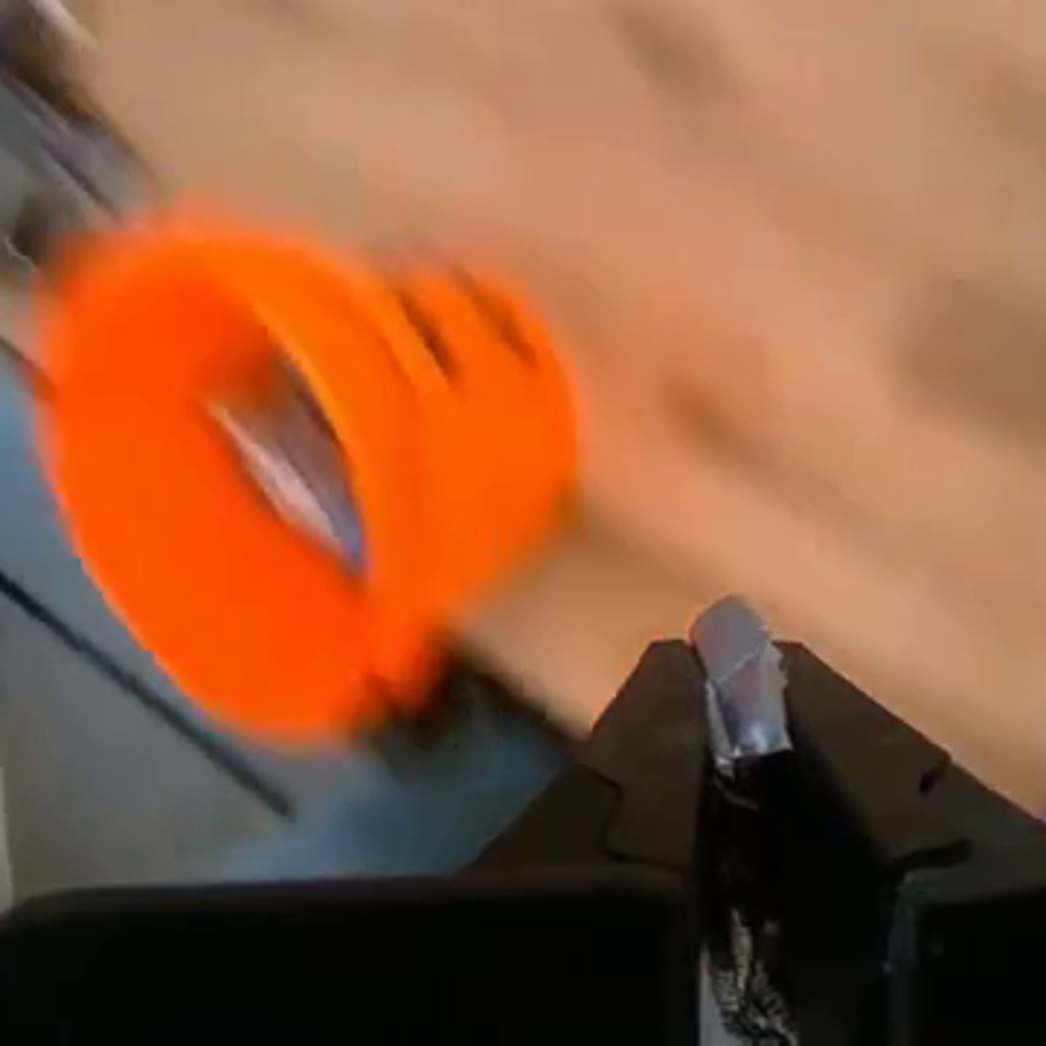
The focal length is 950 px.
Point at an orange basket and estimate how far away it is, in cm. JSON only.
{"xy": [294, 637], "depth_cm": 32.5}
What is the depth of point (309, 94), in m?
0.35
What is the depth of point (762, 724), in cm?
8.7
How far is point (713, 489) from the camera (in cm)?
32.1
